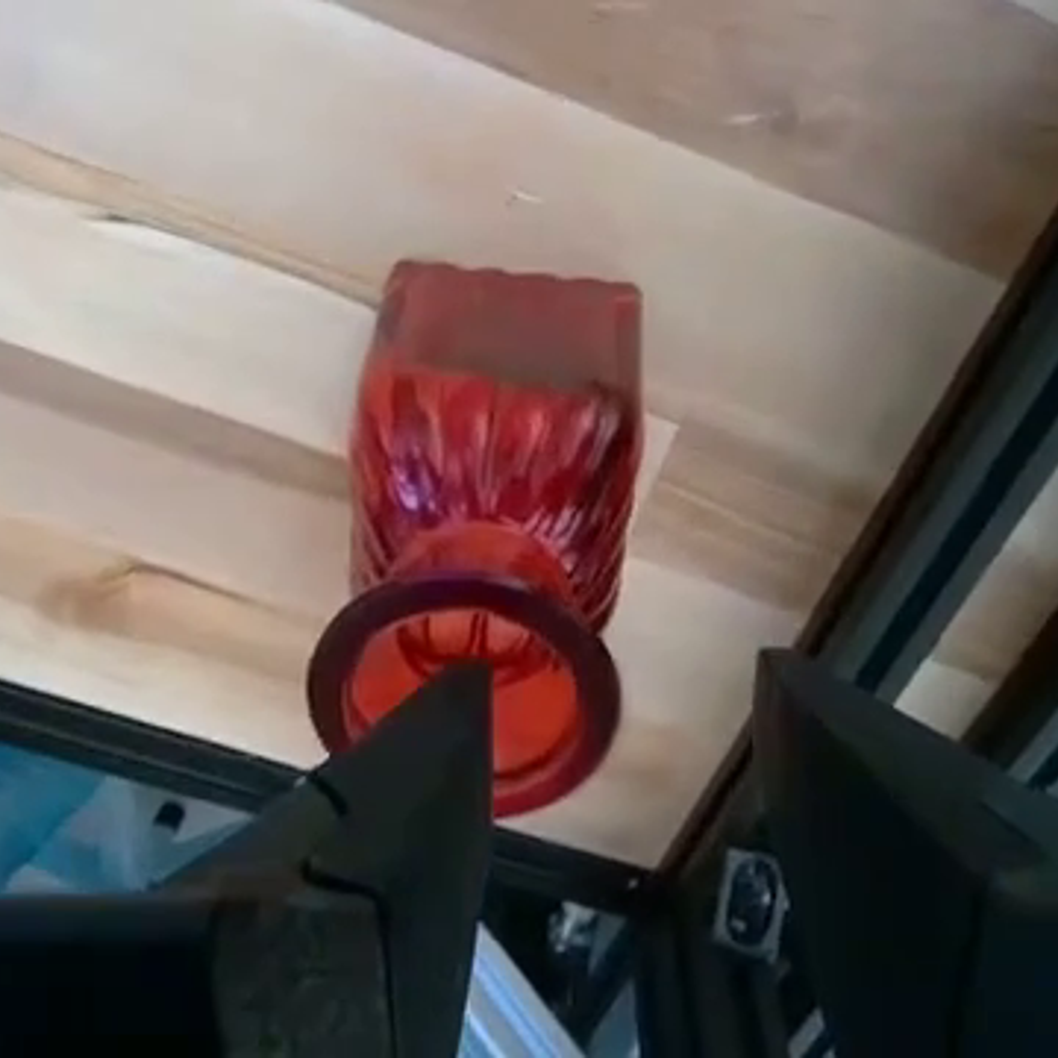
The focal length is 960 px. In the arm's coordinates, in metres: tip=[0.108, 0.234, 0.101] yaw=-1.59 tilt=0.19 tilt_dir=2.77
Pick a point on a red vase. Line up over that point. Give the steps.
Red vase: pixel (495, 456)
Where the gripper would land: (626, 527)
Offset right in the picture ≈ -0.019 m
Offset up in the picture ≈ 0.012 m
Picture right, in the arm's axes = (cos(yaw), sin(yaw)) = (cos(-1.59), sin(-1.59)) = (-0.019, -1.000)
Picture up, in the arm's axes = (-sin(yaw), cos(yaw)) = (1.000, -0.019)
Move = offset right · picture right + offset up · picture up = -0.019 · (-0.019, -1.000) + 0.012 · (1.000, -0.019) = (0.012, 0.019) m
Target = tip + move = (0.108, 0.234) + (0.012, 0.019) = (0.120, 0.253) m
Length of the move = √(0.012² + 0.019²) = 0.022 m
Lined up before moving (within 0.02 m)? 0.022 ≥ 0.02, so no
